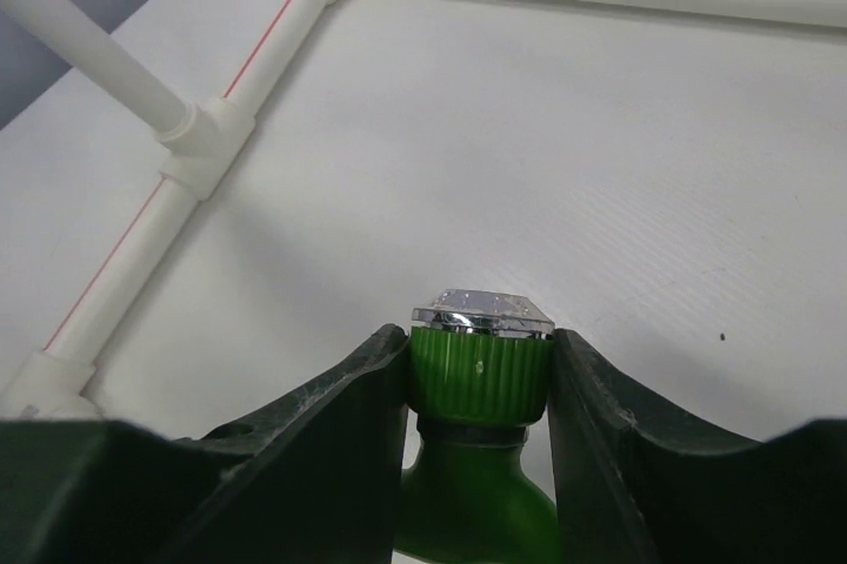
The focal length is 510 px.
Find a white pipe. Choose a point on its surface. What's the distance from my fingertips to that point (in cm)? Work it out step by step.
Where the fingertips would meet: at (479, 341), depth ≈ 14.9 cm
White pipe: at (91, 53), depth ≈ 26.6 cm
Ahead = object depth − fingertip depth = 26.6 − 14.9 = 11.7 cm
Right of the fingertips ≈ -20.8 cm
Down from the fingertips ≈ -13.8 cm
Straight-line distance = √(ahead² + right² + down²) = √(11.7² + (-20.8)² + (-13.8)²) = 27.6 cm
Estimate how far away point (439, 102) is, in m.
0.335
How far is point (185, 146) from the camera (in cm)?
32.5
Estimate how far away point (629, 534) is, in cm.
6.9
